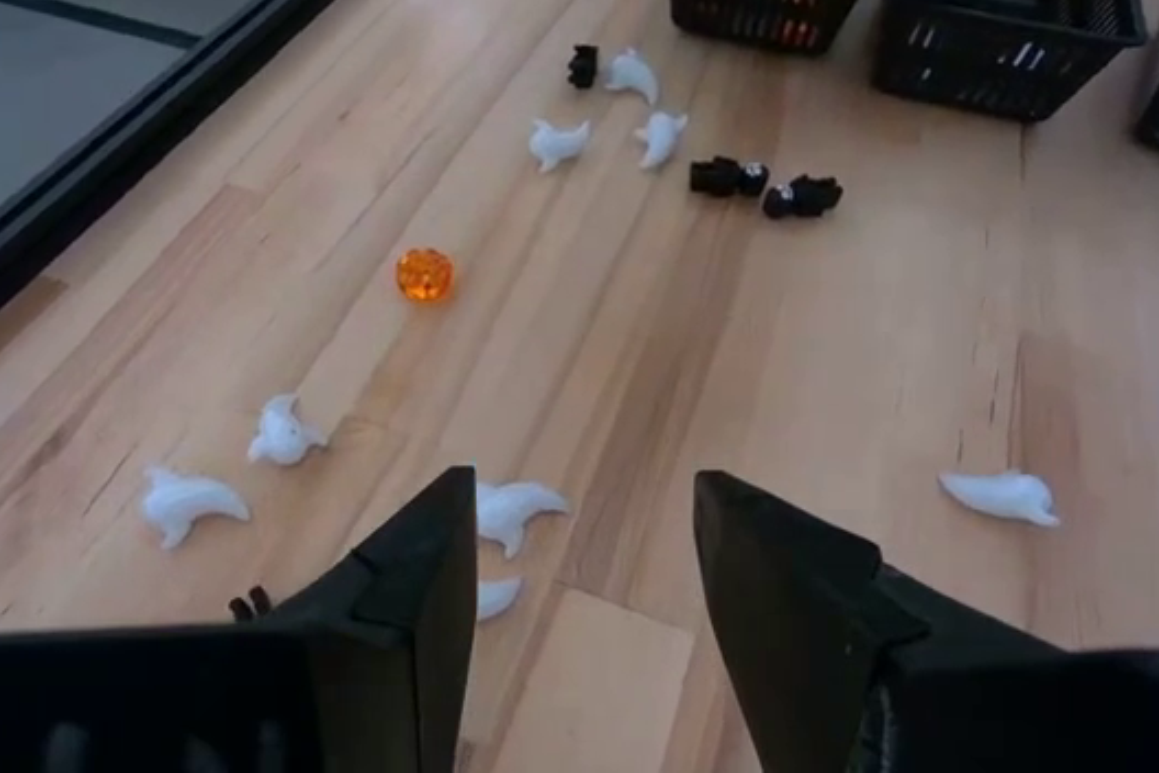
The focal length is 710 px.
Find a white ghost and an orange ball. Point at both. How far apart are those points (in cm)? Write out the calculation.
White ghost: pixel (183, 499), depth: about 23.0 cm
Orange ball: pixel (422, 269), depth: about 28.5 cm
Difference across the image: about 10.8 cm
Depth difference = 28.5 - 23.0 = 5.5 cm
Total distance = sqrt(difference across the image^2 + depth difference^2) = sqrt(10.8^2 + 5.5^2) = 12.1 cm
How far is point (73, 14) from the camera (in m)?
2.007
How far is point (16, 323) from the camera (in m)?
0.279
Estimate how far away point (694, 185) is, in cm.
32.4
